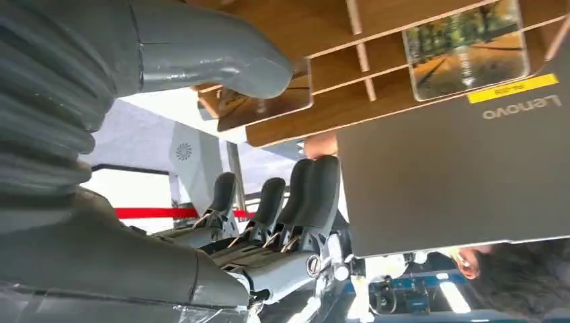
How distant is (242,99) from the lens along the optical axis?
153 mm

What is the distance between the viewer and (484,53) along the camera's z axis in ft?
0.50

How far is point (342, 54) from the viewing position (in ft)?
0.60

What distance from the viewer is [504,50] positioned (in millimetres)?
150

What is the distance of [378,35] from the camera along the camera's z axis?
0.486 ft

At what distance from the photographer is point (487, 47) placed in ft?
0.50
